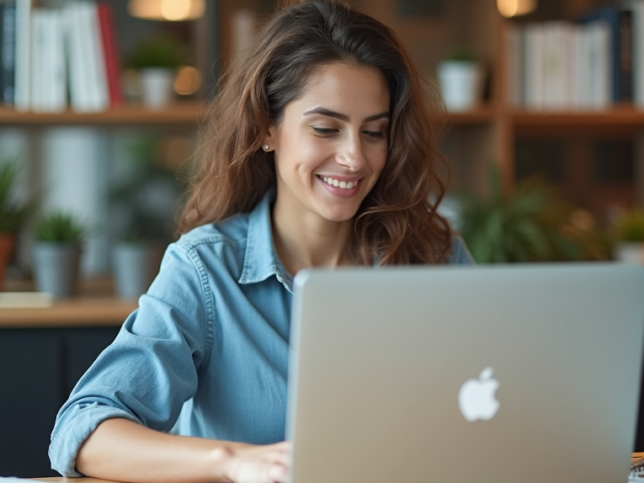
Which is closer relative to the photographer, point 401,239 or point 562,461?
point 562,461

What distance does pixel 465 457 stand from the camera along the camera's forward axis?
1.10 m

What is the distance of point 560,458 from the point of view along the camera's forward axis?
1152mm

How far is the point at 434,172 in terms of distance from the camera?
79.0 inches

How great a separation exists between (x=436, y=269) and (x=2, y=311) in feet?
6.56

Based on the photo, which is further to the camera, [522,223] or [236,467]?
[522,223]

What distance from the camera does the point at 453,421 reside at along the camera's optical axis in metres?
1.08

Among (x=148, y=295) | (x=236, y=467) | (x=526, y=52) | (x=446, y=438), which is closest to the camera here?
(x=446, y=438)

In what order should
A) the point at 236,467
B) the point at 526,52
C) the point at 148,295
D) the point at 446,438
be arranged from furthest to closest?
the point at 526,52, the point at 148,295, the point at 236,467, the point at 446,438

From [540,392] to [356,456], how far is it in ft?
0.73

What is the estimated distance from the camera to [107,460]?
1.38m

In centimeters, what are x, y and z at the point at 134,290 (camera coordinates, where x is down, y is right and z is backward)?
(15, -57, -306)

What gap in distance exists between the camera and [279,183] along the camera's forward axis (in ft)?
6.37

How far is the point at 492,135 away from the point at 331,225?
1.45 meters

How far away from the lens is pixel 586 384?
3.72 feet

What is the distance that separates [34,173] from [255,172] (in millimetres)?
1655

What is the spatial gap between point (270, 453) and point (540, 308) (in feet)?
1.31

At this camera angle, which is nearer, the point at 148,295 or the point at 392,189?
the point at 148,295

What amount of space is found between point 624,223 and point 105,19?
1790 mm

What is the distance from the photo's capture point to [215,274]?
174 centimetres

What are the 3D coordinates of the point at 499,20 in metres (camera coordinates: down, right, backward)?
(-0.71, 0.57, -3.21)

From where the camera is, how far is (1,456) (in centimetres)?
276

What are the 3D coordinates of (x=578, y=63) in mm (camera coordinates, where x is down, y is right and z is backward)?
(-595, 858, -3326)
